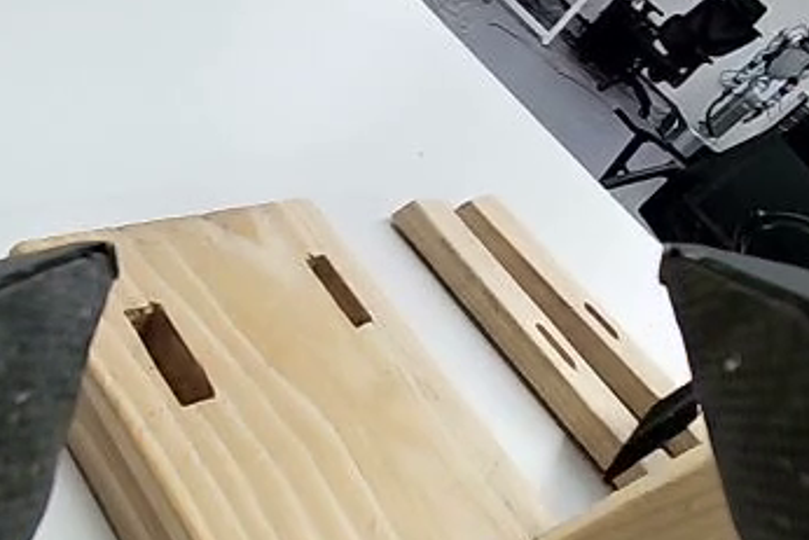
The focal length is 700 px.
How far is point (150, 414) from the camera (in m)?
0.20
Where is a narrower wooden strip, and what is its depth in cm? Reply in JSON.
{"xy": [585, 405], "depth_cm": 36.0}
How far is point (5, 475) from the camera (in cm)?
7.2
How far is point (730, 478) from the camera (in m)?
0.08
